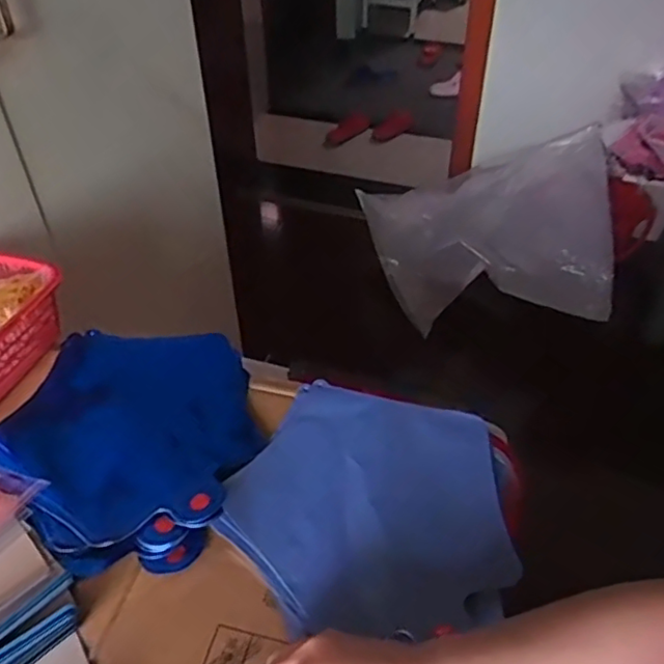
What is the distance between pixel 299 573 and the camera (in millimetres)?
486

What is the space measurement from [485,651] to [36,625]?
0.300m

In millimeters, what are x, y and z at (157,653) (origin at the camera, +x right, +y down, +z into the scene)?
(-123, 226, 445)

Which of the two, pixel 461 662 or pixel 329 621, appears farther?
pixel 329 621

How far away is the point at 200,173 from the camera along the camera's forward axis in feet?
4.493

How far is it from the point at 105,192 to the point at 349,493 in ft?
3.725

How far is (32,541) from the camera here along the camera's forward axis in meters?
0.505

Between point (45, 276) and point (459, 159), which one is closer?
point (45, 276)

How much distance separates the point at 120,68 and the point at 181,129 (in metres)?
0.153

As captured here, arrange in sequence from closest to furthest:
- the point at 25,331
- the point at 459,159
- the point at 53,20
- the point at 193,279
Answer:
the point at 25,331 < the point at 53,20 < the point at 193,279 < the point at 459,159

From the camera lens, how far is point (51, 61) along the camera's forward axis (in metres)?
1.285

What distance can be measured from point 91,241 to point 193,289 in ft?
0.839

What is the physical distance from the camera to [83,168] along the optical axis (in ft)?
4.643

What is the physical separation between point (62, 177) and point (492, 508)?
1.255m

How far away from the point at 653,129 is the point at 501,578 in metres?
1.966

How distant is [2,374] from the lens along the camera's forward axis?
2.003ft

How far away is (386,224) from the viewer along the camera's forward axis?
196.4cm

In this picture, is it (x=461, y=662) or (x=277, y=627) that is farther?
(x=277, y=627)

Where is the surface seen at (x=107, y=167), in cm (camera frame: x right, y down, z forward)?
(-48.9, -35.8, 141.3)

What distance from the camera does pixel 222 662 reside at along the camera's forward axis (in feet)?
1.448

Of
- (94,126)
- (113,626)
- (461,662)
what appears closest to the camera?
(461,662)

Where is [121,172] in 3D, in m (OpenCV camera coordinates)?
(-0.458, -0.347, 1.414)

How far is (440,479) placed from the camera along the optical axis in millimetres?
545
